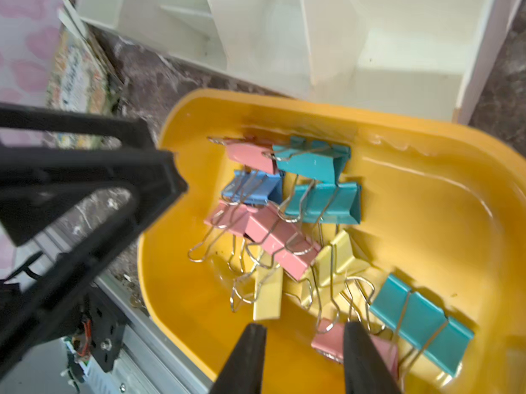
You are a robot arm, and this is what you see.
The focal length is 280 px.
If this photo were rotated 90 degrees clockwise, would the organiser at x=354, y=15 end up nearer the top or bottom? bottom
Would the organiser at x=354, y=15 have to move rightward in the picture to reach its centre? no
